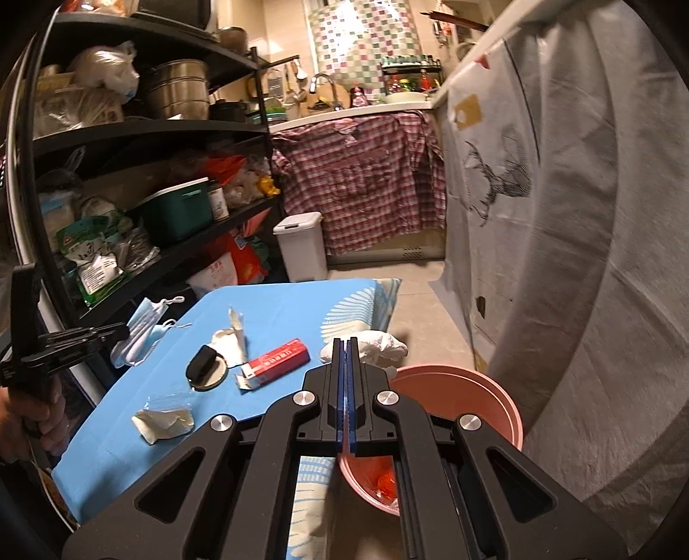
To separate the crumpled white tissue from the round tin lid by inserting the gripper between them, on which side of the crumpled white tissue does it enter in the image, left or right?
left
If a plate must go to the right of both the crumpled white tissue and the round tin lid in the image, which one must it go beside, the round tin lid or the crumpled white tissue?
the crumpled white tissue
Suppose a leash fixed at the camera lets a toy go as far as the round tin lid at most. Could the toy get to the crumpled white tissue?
yes
